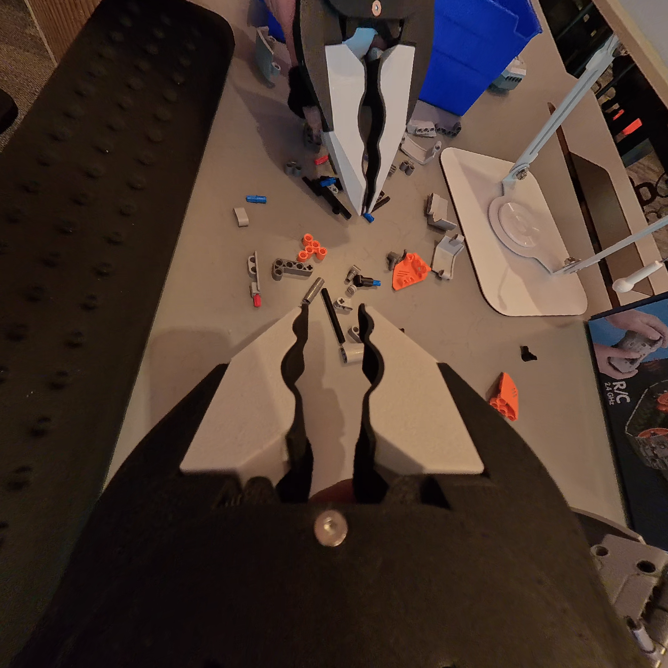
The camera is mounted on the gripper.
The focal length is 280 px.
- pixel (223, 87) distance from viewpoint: 0.260 meters.
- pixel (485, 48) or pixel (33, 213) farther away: Pixel (485, 48).
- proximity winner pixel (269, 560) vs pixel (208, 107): Pixel (269, 560).
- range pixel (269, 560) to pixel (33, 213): 0.222 meters.
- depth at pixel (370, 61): 0.187 meters.
